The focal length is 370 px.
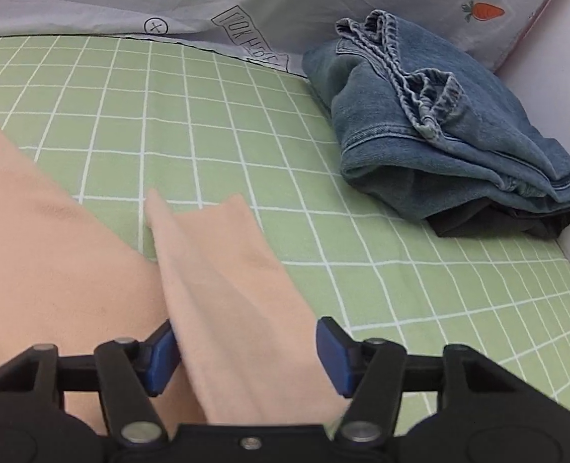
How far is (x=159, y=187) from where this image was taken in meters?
0.23

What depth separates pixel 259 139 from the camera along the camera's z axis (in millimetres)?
309

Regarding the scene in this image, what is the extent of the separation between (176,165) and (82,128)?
0.267 ft

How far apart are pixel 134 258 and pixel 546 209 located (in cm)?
41.7

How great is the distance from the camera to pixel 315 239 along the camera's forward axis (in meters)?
0.25

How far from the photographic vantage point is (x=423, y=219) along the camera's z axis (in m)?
0.32

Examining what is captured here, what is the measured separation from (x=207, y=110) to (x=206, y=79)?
0.212 feet

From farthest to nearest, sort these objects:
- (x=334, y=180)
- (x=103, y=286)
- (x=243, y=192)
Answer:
(x=334, y=180)
(x=243, y=192)
(x=103, y=286)

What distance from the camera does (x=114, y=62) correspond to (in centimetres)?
32.6

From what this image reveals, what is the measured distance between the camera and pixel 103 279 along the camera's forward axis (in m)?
0.17

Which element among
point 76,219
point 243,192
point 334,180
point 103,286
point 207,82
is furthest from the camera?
point 207,82

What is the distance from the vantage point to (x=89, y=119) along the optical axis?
0.832ft

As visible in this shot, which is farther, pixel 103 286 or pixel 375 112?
pixel 375 112

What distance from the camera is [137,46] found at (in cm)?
36.4

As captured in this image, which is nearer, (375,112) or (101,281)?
(101,281)

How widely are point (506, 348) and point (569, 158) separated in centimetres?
27.4

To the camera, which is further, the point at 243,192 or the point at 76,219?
the point at 243,192

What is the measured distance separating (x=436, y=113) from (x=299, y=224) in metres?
0.14

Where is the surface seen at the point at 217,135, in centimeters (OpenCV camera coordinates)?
(-5.4, -7.7, 29.3)

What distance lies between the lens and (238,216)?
0.753 feet

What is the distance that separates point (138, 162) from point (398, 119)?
190mm

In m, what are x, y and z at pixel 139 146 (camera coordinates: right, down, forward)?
(-0.104, -0.062, 0.251)

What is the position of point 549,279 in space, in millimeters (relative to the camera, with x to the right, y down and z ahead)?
(301, 54, 346)
